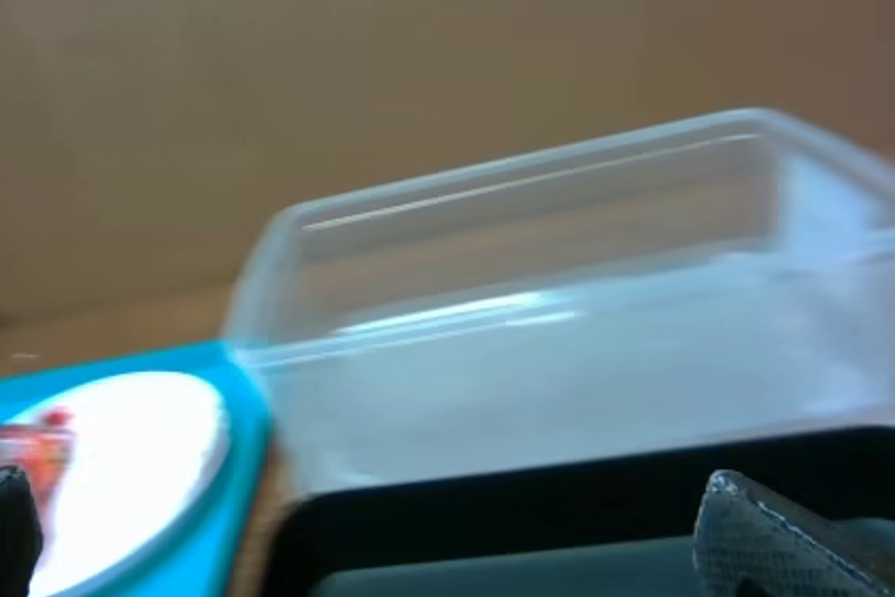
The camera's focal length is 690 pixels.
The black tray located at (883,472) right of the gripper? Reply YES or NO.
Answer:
YES
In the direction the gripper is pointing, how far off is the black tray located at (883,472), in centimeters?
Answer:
13.5
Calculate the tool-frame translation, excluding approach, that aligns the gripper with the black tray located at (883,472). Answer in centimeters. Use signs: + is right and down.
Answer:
(20.0, 11.5)
